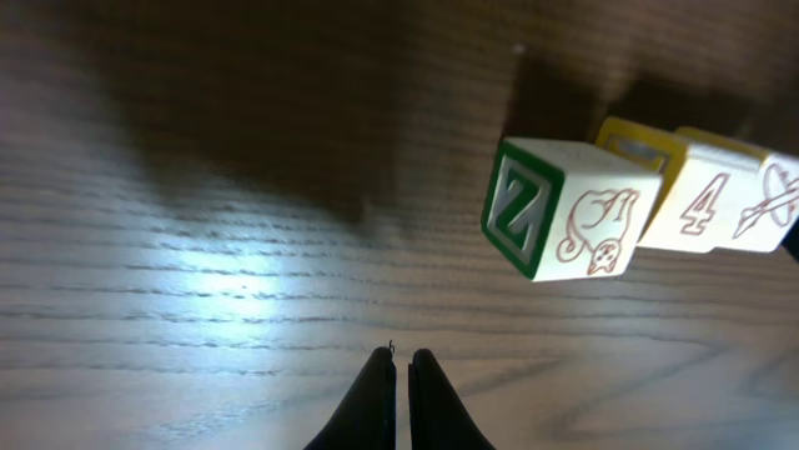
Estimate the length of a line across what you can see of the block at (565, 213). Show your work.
True size ~ 4.1 cm
Endpoints: (489, 183), (635, 242)
Size in pixels = sqrt((635 - 489)**2 + (242 - 183)**2) = 157 px
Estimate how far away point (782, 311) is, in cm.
21.2
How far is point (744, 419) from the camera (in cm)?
26.2
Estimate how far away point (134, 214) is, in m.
0.10
